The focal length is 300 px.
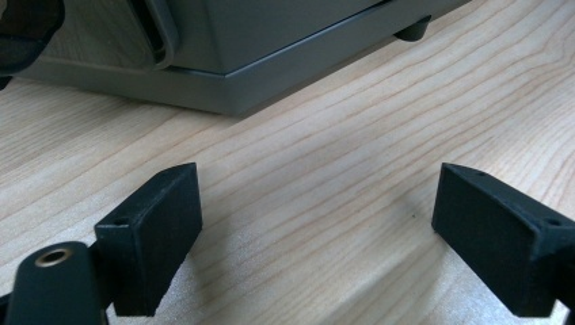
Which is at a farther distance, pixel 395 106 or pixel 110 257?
pixel 395 106

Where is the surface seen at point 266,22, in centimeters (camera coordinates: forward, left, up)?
(11.8, 0.9, 5.7)

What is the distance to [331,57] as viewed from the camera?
0.160 meters

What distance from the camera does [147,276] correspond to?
0.222 feet

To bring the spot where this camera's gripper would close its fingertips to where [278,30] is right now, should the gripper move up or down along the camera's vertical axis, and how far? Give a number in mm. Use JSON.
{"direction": "up", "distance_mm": 64}

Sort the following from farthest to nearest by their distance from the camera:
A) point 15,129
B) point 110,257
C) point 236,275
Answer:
point 15,129 > point 236,275 > point 110,257

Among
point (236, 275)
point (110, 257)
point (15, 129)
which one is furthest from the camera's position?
point (15, 129)

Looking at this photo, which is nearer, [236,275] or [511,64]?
[236,275]

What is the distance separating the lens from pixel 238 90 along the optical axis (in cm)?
13.2

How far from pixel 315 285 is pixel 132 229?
0.075 meters

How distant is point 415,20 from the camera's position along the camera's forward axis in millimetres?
188

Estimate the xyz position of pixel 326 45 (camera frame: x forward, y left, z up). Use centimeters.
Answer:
(15.1, -2.0, 6.0)

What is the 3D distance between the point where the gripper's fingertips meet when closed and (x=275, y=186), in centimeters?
2.9

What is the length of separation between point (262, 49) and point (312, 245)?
0.283 feet

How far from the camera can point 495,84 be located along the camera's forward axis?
17.2cm

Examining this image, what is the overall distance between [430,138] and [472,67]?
2.67 inches

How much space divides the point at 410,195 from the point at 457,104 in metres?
0.068

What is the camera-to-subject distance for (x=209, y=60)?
0.385 ft

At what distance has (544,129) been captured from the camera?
0.154 meters

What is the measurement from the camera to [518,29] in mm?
199

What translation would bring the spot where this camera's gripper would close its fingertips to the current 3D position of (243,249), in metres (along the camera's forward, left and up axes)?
(0.008, 0.028, -0.029)

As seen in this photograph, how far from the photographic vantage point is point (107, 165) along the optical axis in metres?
0.144

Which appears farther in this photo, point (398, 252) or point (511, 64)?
point (511, 64)

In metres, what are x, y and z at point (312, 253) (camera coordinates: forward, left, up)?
(0.121, -0.010, -0.038)

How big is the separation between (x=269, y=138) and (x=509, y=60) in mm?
161

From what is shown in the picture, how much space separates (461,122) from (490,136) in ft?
0.050

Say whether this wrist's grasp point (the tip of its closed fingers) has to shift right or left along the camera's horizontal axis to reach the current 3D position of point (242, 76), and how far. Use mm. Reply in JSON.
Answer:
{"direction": "left", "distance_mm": 29}
